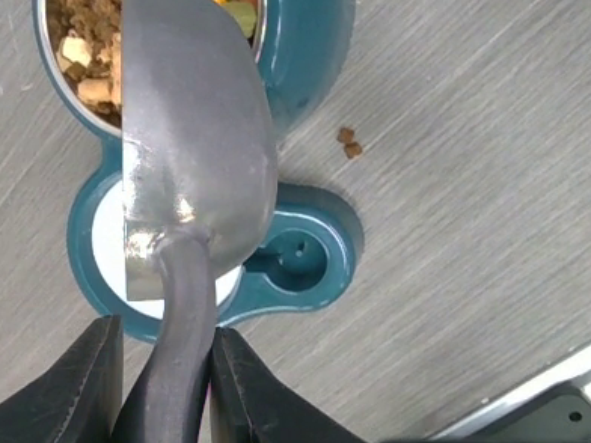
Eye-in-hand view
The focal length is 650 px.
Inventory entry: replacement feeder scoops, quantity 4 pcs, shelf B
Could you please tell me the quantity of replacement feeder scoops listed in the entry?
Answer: 4 pcs
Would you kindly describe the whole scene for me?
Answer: A black gripper holds a grey scoop above a teal container on a grey, wood-grain surface. The container has a metal-rimmed bowl with brown and tan pieces in it, joined to a base with a white area and a small cup-like hollow. A couple of brown pieces lie loose on the surface nearby.
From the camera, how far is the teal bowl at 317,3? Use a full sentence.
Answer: Measured from the camera, the teal bowl at 317,3 is 12.0 inches away.
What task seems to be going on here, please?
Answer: Scooping dry food or kibble
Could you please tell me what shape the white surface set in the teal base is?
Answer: Round
